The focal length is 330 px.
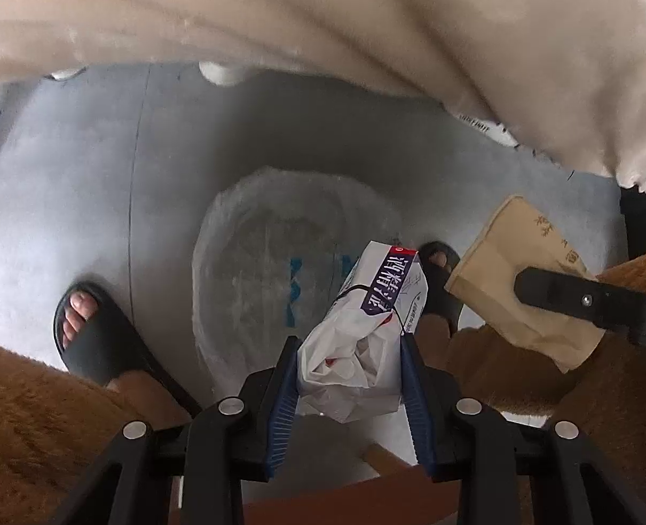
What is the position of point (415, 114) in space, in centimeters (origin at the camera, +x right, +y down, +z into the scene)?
(16.6, -27.7, 55.1)

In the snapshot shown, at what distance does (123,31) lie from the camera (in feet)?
0.355

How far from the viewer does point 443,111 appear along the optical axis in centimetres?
57.6

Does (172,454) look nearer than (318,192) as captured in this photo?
Yes

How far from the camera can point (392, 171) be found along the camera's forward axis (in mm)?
529

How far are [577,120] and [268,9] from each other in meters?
0.250

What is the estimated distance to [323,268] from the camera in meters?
0.457

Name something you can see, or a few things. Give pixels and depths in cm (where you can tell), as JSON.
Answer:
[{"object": "clear plastic trash bag", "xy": [266, 240]}, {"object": "grey floor", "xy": [84, 186], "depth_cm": 37.1}, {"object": "white wrapper", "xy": [367, 336], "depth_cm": 10.8}]

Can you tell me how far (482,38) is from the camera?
125 millimetres

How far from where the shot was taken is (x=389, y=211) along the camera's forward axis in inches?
13.38

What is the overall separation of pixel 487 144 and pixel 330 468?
0.700 m

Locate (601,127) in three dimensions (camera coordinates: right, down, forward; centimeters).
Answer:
(24.8, -12.5, 19.9)

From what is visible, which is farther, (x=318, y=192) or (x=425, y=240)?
(x=425, y=240)

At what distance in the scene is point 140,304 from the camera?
1.303 feet

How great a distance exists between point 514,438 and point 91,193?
1.666ft

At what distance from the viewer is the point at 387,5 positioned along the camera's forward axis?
4.37 inches

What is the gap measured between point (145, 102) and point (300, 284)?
1.186 ft

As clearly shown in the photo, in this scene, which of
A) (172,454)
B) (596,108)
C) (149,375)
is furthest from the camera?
(149,375)
